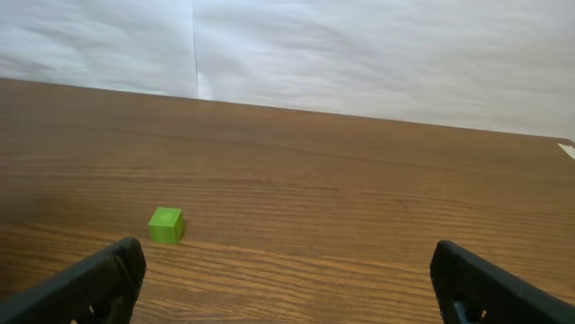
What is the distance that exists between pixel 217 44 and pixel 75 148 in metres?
0.308

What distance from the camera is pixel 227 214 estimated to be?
0.353 meters

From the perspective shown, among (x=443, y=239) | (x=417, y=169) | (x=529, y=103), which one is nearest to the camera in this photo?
(x=443, y=239)

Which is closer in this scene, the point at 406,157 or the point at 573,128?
the point at 406,157

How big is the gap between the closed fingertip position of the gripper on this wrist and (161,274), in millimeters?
226

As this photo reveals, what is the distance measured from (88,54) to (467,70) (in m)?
0.760

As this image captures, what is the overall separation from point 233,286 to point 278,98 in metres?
0.434

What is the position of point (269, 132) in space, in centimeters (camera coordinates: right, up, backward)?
(-2.9, 5.9, -53.7)

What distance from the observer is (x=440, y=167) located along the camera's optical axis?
0.486 m

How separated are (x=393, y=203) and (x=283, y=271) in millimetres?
188

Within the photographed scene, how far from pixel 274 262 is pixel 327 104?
1.338ft

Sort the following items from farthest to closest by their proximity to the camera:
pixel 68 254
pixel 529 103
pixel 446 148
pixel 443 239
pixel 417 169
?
pixel 529 103 → pixel 446 148 → pixel 417 169 → pixel 443 239 → pixel 68 254

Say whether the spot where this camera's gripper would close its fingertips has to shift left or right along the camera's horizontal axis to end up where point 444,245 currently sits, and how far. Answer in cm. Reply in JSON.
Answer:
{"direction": "right", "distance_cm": 5.0}

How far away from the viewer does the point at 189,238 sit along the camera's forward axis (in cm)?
31.7

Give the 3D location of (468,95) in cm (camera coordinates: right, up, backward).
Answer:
(36.7, 13.9, -58.8)

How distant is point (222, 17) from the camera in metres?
0.543

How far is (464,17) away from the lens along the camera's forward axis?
510mm

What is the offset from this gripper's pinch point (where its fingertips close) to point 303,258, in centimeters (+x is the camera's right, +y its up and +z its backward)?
(1.8, -6.7, -20.7)

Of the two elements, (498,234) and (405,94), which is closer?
(498,234)

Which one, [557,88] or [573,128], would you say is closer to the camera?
[557,88]

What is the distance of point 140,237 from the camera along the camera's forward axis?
0.313 m

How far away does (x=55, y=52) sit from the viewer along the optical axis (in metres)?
0.607

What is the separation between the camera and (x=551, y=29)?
1.672ft

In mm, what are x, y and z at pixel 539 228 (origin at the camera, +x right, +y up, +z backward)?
(329, -82, -379)

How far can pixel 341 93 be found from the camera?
0.607 meters

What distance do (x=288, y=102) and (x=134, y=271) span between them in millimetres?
562

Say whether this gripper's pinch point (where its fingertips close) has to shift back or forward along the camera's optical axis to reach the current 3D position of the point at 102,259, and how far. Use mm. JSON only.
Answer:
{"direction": "back", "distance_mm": 18}
